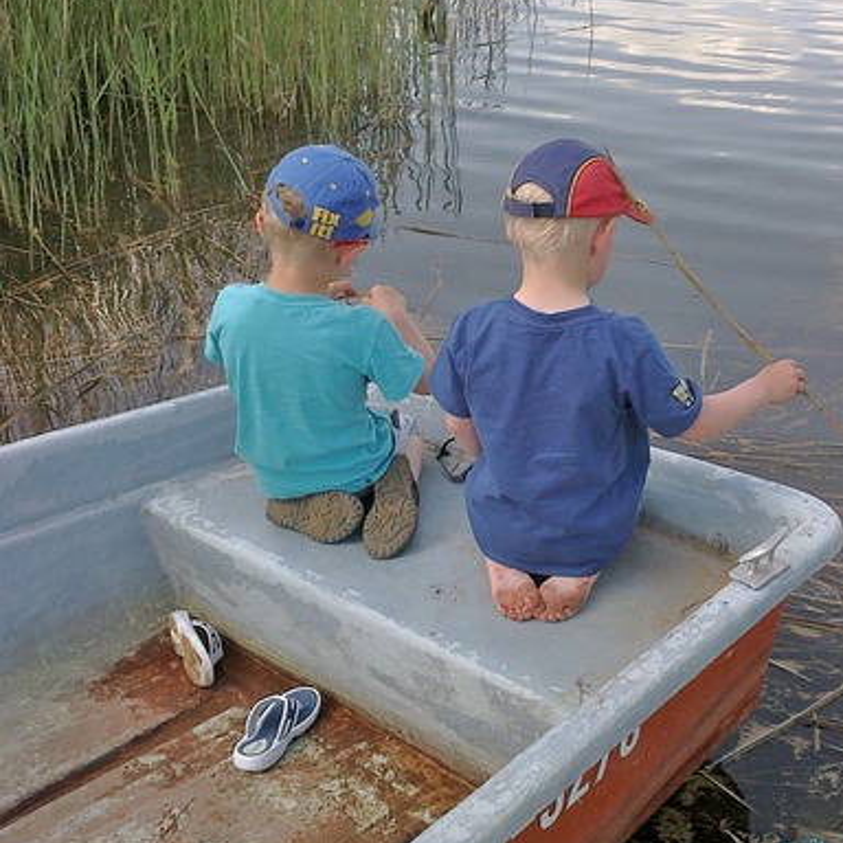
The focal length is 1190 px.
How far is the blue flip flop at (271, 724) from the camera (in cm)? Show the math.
Edges: (313, 687), (235, 768)
True size ≈ 23.7 cm
Size in the image = √((313 − 235)² + (768 − 687)²) = 112 px
Depth = focal length × true size / size in the image = 1190 × 23.7 / 112 = 251.8 cm
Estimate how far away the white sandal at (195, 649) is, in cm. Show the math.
Edges: (174, 611), (211, 687)
True size ≈ 19.5 cm
Size in the image = √((211 − 174)² + (687 − 611)²) = 85 px
Depth = focal length × true size / size in the image = 1190 × 19.5 / 85 = 273.0 cm
